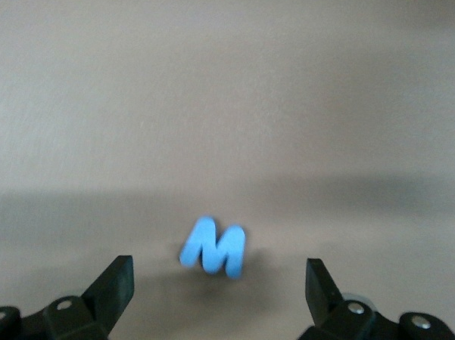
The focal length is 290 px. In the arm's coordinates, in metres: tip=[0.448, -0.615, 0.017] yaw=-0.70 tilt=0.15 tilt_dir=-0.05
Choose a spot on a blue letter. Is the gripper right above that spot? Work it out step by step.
Blue letter: pixel (201, 241)
Where the gripper would land: (218, 262)
Gap right in the image ≈ -0.010 m
Gap up in the image ≈ 0.014 m
Image right, in the arm's axes = (cos(yaw), sin(yaw)) = (cos(-0.70), sin(-0.70)) = (0.765, -0.644)
Image up, in the arm's axes = (-sin(yaw), cos(yaw)) = (0.644, 0.765)
Move = gap right · image right + gap up · image up = -0.010 · (0.765, -0.644) + 0.014 · (0.644, 0.765) = (0.001, 0.017) m
Target = tip + move = (0.448, -0.615) + (0.001, 0.017) = (0.449, -0.598) m
Length of the move = √(0.001² + 0.017²) = 0.017 m
Lined up (within 0.02 m)? 0.017 < 0.02, so yes
